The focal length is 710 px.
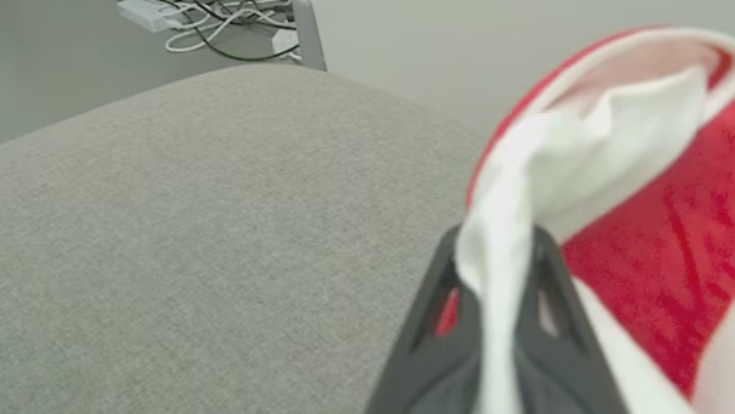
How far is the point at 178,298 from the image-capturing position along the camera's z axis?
324 mm

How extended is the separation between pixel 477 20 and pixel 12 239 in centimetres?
51.4

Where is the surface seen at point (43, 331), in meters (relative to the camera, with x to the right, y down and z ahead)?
(-0.134, 0.052, 0.323)

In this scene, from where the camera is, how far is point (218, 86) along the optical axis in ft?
1.813

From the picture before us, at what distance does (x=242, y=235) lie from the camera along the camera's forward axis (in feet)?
1.167

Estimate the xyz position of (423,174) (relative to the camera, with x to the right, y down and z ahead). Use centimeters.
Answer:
(3.1, -1.9, 39.2)

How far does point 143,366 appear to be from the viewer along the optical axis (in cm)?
29.2

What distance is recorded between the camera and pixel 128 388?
0.930ft

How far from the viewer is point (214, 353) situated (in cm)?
29.1

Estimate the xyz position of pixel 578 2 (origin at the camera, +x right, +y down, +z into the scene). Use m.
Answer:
(0.194, -0.192, 0.627)

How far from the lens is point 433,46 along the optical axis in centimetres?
83.9

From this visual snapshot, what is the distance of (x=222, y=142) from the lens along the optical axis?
454 mm

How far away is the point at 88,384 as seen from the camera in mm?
290
